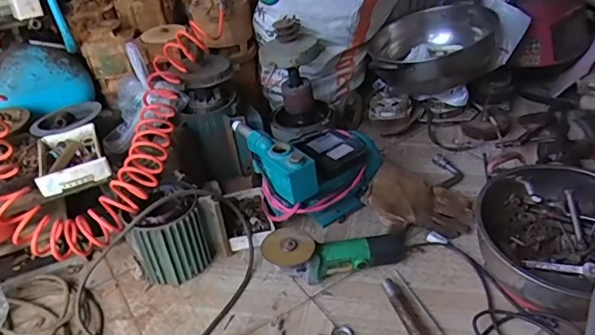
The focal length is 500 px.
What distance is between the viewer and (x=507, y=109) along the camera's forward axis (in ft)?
5.078

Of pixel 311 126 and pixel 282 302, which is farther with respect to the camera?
pixel 311 126

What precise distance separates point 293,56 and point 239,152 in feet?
0.912

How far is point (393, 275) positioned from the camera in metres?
1.000

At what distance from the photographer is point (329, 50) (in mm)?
1313

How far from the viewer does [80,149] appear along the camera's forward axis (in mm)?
1009

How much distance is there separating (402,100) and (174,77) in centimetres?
64.9

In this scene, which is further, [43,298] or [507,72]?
[507,72]

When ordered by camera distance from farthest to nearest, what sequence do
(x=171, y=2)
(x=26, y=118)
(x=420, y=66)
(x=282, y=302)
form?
(x=171, y=2), (x=420, y=66), (x=26, y=118), (x=282, y=302)

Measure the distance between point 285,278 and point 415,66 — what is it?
640 mm

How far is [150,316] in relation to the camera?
96.7 centimetres

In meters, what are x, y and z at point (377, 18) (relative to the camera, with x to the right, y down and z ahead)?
(0.233, -0.432, 1.438)

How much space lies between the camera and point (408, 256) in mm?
1035

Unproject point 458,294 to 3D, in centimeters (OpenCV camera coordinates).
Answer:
(30.9, 24.4, 95.2)

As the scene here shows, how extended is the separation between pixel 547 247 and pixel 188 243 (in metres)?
0.717

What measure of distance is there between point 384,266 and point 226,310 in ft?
1.072

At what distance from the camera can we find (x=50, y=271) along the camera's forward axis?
3.494 feet

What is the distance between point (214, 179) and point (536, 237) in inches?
29.28

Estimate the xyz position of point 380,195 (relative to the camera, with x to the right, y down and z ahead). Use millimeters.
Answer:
(185, 64, 1113)

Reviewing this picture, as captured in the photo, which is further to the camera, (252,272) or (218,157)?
(218,157)

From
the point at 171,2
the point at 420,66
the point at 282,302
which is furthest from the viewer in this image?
the point at 171,2

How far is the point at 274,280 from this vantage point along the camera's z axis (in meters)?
1.015

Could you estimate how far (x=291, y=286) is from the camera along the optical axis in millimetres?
998
